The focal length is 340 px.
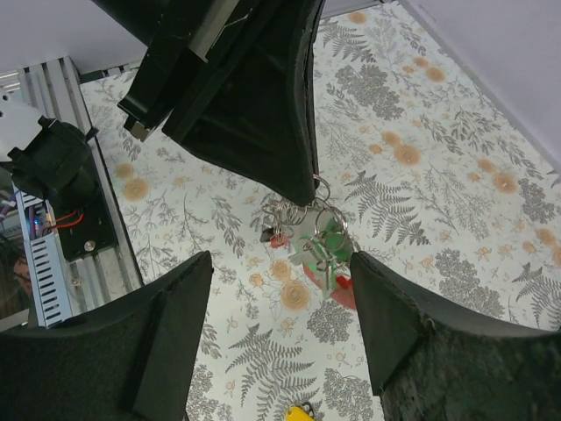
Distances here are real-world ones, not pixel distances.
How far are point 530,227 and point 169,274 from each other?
24.18 inches

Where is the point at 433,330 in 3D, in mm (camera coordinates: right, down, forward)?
(31, 24, 70)

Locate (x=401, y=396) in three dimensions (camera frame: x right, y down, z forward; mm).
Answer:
(31, 47, 88)

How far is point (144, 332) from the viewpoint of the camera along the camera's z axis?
7.8 centimetres

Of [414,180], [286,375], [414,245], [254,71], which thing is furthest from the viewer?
[414,180]

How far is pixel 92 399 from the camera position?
0.062 metres

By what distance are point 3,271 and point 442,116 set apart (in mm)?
763

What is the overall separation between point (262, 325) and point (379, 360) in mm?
364

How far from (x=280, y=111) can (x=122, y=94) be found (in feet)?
1.847

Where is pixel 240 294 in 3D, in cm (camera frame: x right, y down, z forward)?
(-5.9, 10.9, 46.8)

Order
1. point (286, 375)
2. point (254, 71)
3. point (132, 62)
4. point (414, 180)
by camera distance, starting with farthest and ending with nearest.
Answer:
point (132, 62) > point (414, 180) > point (286, 375) > point (254, 71)

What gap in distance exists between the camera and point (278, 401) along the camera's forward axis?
0.416 metres

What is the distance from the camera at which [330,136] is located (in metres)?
0.597

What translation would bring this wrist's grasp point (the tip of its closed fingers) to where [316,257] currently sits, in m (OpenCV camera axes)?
(0.021, 0.007, 0.057)

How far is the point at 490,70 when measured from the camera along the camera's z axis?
677mm

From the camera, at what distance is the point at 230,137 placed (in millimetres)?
165

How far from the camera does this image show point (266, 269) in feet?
1.594

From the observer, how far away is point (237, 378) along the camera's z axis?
1.390ft

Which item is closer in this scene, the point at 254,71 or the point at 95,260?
the point at 254,71

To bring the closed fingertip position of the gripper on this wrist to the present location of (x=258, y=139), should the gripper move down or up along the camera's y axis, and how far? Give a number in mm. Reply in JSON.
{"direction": "up", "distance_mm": 54}

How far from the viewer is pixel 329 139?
593 millimetres

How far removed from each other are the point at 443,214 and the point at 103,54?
689mm

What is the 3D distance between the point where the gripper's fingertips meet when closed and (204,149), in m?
0.065

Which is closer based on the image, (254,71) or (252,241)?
(254,71)

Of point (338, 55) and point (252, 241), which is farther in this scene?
point (338, 55)

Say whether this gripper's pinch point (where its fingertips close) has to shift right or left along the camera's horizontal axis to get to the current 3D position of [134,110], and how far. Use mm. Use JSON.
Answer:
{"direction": "left", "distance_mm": 58}

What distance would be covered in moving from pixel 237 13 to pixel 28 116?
372 millimetres
